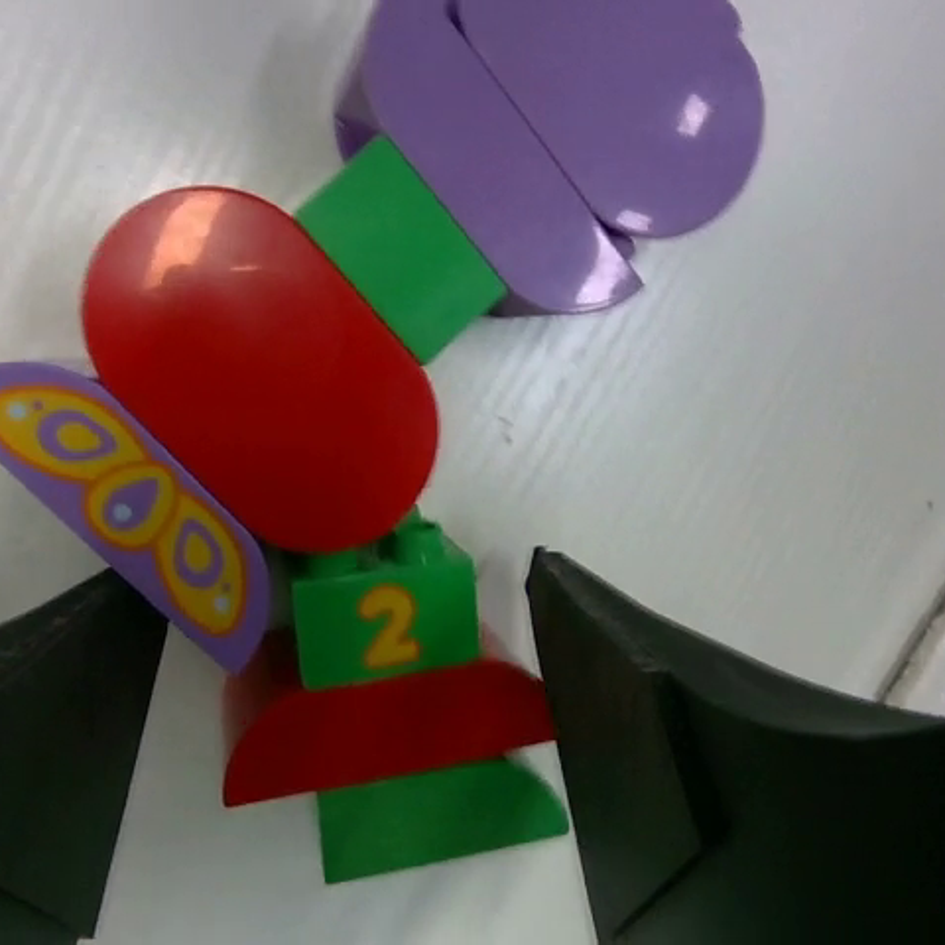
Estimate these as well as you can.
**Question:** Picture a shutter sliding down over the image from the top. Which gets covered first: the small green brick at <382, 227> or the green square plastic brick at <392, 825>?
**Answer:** the small green brick

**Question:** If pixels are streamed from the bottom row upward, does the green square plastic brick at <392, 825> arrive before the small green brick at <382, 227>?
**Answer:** yes

